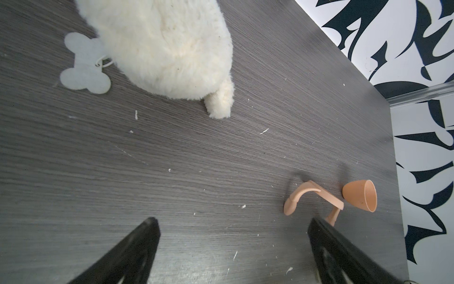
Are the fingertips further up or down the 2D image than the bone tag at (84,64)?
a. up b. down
b. down
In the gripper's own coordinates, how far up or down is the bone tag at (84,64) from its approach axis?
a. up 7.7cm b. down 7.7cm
a. up 7.7cm
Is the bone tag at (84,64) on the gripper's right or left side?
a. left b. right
a. left
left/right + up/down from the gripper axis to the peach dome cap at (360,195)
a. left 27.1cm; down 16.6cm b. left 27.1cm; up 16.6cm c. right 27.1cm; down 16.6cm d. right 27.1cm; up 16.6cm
c. right 27.1cm; down 16.6cm
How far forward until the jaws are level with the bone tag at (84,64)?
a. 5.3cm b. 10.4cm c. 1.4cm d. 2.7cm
b. 10.4cm
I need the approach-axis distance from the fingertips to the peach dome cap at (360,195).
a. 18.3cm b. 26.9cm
a. 18.3cm
